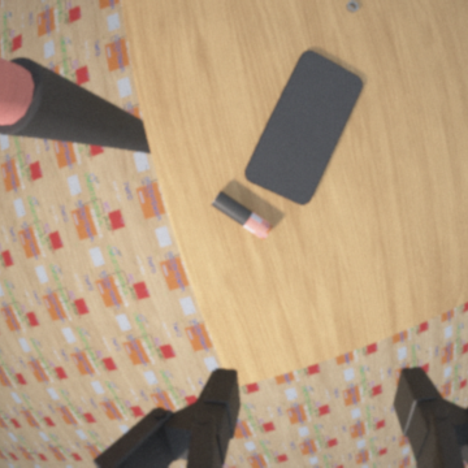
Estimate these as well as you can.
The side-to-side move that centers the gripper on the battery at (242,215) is 6.4 cm left.
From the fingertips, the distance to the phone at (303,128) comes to 26.7 cm.
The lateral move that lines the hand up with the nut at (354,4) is 5.7 cm right.
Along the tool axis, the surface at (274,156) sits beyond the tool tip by 23.3 cm.
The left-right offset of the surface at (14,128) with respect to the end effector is 31.0 cm left.
